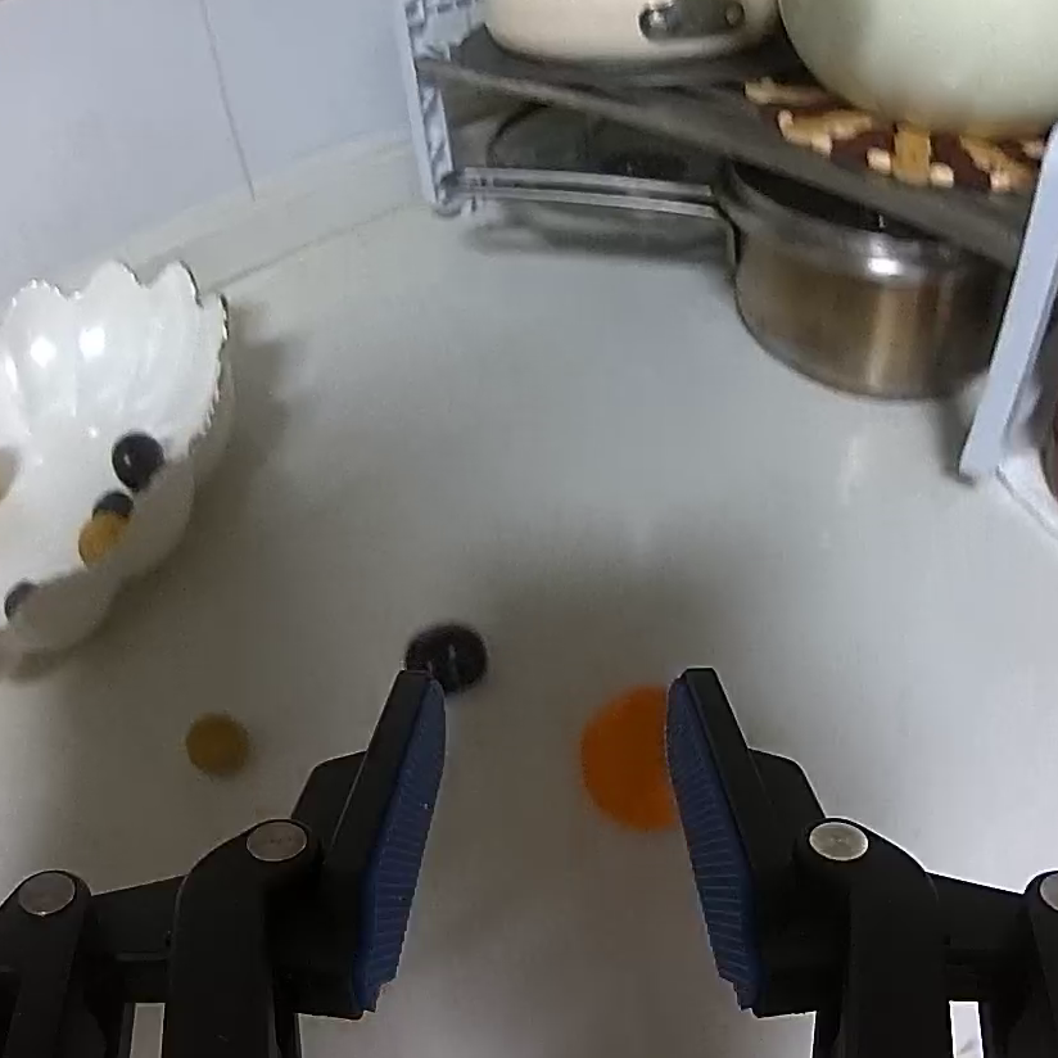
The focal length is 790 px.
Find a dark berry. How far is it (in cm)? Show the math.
Pixel: (451, 652)
Edge pixels: (415, 634), (485, 676)
Size in pixels = √((485 − 415)² + (676 − 634)²) = 82 px
Real size ≈ 2.9 cm
Distance from the camera = focal length × real size ÷ size in pixels = 790 × 2.9 ÷ 82 = 27.9 cm
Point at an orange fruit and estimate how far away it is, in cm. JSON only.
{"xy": [628, 759], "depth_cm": 22.5}
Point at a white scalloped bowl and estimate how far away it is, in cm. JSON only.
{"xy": [57, 367], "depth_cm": 40.8}
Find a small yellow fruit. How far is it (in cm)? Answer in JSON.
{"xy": [217, 742], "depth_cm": 25.1}
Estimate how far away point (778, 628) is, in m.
0.287
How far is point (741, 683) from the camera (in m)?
0.272
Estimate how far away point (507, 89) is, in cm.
38.9
